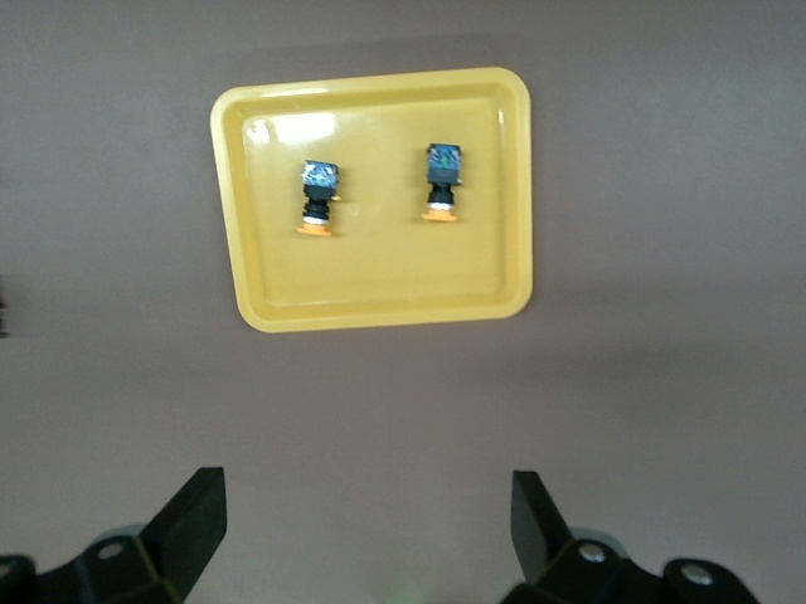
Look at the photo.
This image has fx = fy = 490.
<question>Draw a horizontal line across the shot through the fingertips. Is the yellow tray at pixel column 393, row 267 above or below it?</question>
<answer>above</answer>
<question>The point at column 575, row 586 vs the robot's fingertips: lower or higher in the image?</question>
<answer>lower</answer>
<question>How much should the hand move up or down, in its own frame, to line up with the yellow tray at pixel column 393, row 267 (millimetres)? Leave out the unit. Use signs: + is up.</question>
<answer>55</answer>
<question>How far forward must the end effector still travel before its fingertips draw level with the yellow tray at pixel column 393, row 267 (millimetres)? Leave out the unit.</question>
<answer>419</answer>
